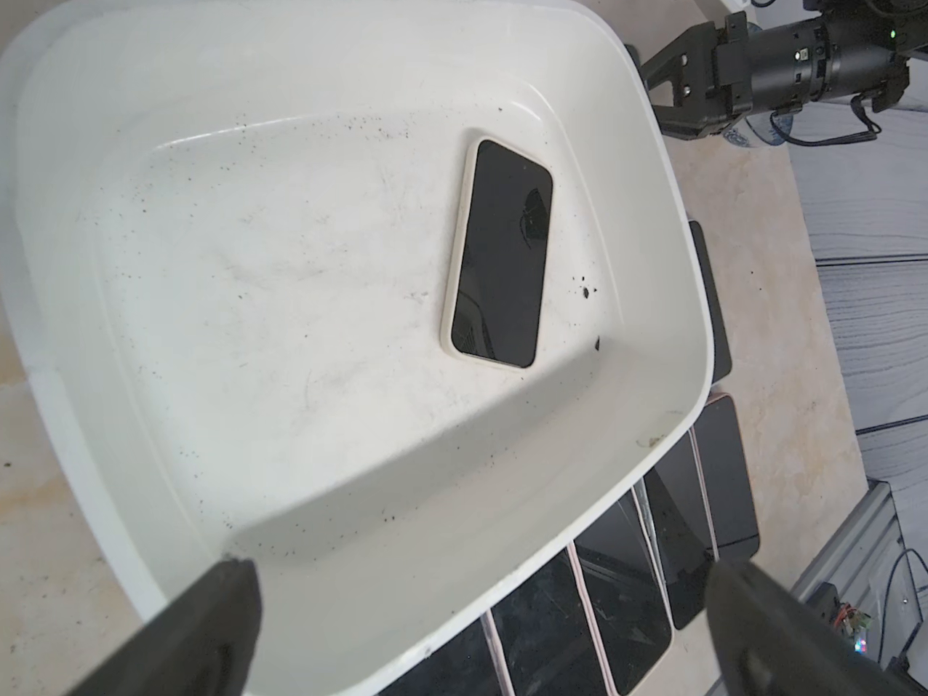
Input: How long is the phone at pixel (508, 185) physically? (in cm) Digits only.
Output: 14.2
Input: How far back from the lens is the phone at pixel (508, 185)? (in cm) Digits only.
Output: 34.8
